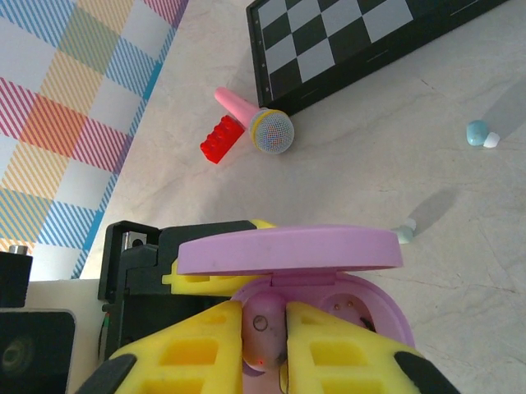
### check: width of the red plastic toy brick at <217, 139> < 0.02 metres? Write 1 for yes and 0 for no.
0

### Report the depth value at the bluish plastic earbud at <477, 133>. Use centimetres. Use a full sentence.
In camera coordinates, the bluish plastic earbud at <477, 133> has a depth of 26.4 centimetres.

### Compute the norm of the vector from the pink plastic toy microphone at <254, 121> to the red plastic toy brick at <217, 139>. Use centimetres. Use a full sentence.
Taking depth into account, the pink plastic toy microphone at <254, 121> and the red plastic toy brick at <217, 139> are 9.3 centimetres apart.

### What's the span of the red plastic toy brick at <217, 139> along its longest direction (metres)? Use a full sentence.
A ruler laid along the red plastic toy brick at <217, 139> would read about 0.066 metres.

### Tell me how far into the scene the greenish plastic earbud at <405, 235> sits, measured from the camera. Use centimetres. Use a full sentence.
Measured from the camera, the greenish plastic earbud at <405, 235> is 27.9 centimetres away.

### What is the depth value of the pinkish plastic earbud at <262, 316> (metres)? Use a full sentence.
The range from the camera to the pinkish plastic earbud at <262, 316> is 0.085 metres.

